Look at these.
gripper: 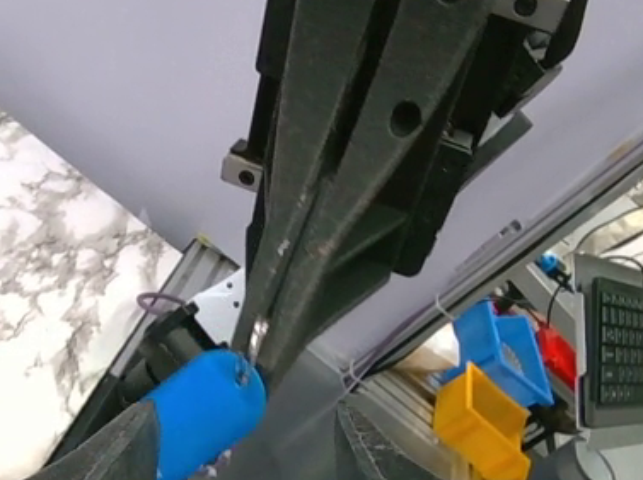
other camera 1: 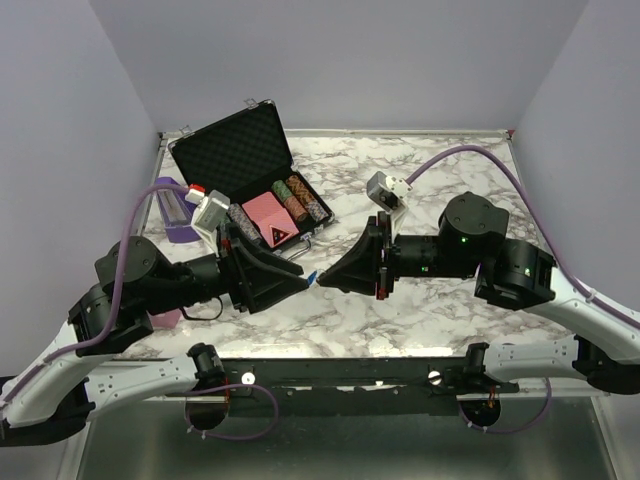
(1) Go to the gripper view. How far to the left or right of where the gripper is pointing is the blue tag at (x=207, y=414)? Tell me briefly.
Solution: Close to 1.0 cm left.
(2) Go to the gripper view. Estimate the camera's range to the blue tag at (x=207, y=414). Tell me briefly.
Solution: The depth is 16.3 cm.
